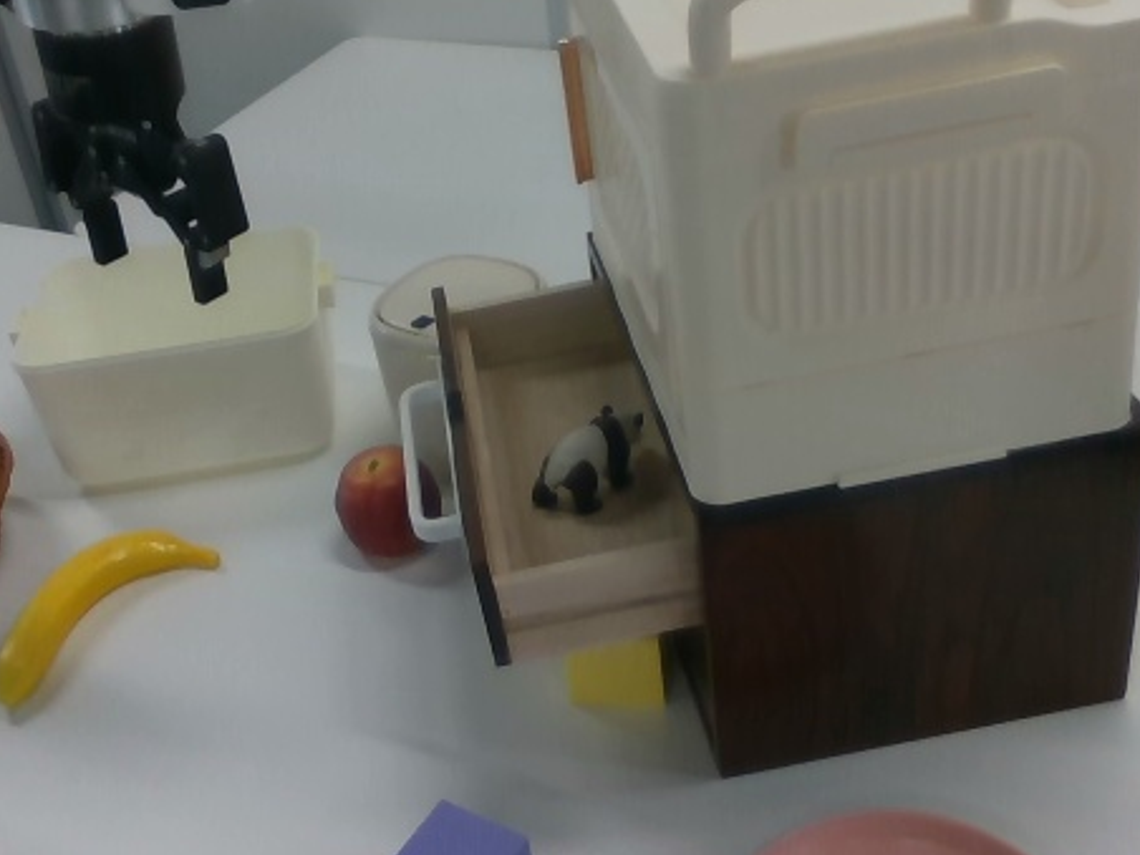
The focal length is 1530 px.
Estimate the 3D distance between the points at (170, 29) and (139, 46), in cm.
2.6
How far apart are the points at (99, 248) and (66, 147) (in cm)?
6.4
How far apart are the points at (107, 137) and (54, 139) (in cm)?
5.5
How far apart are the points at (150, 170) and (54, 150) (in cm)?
8.8
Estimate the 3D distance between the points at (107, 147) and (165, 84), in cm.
6.1
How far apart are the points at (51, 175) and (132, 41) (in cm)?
14.4
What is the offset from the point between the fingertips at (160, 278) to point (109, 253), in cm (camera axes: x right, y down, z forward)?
-3.6, -1.7, 1.9
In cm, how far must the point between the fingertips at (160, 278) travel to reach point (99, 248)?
4.6
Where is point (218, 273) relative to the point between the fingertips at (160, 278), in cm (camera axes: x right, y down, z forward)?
4.3, 0.0, -4.1
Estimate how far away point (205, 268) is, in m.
0.881
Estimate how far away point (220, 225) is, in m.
0.859
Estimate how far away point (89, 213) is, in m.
0.929
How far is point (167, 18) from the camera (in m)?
0.844
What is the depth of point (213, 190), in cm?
84.6
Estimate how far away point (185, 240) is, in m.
0.870
